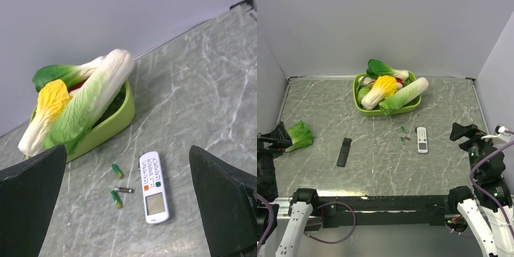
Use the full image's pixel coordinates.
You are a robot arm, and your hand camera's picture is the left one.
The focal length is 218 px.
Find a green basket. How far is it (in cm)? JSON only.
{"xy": [111, 124], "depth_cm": 52.7}
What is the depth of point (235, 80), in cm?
48.8
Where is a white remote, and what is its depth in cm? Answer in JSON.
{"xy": [153, 187], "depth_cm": 42.6}
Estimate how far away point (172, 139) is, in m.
0.489
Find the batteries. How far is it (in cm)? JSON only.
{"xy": [125, 189], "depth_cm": 47.3}
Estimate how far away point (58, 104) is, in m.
0.536
